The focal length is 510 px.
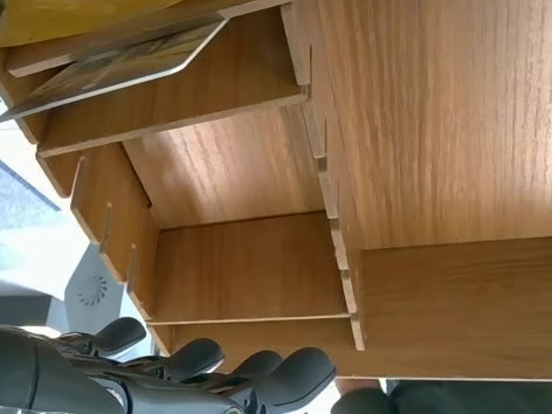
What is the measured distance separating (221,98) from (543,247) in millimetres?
155

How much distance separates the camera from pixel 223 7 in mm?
137

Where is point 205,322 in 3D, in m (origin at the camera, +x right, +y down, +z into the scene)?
(-0.032, 0.053, 0.225)

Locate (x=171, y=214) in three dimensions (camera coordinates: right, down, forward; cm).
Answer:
(-5.3, 0.4, 24.7)

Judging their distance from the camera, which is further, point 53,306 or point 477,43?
point 53,306

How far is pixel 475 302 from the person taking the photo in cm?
22.5

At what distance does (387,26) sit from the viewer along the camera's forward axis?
0.183m

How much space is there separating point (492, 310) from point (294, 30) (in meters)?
0.148

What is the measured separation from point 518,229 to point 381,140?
0.073 m

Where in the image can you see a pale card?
(115, 61)

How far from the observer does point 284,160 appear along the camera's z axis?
22.1 cm

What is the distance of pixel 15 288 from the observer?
9.761 feet

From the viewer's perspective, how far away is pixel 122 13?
5.90 inches

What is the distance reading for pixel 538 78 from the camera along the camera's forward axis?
19.0 cm

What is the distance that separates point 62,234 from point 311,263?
2247 millimetres

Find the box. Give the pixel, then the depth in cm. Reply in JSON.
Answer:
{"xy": [448, 128], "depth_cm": 20.5}

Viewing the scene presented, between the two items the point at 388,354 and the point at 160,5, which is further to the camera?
the point at 388,354

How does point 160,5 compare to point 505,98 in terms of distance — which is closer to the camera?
point 160,5

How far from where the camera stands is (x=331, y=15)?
18.1 centimetres
